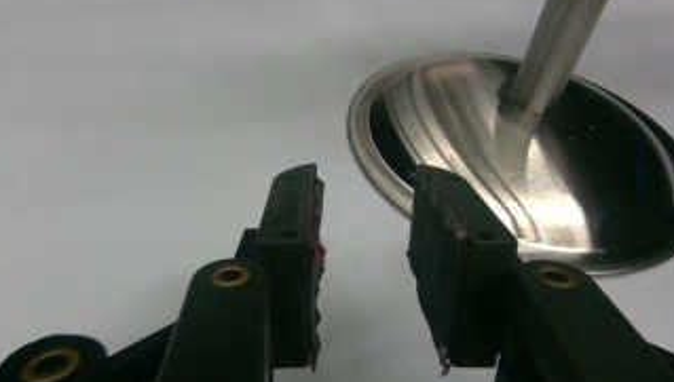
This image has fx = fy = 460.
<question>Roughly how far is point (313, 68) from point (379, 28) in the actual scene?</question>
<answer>0.065 m</answer>
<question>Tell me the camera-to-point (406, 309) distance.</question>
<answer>0.141 m</answer>
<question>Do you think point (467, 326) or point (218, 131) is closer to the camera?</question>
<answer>Point (467, 326)</answer>
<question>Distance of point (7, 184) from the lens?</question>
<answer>0.164 m</answer>
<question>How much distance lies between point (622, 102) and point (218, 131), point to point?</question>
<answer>0.196 m</answer>
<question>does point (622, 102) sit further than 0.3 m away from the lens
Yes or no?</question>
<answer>No</answer>
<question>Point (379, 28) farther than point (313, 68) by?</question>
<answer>0.040 m</answer>
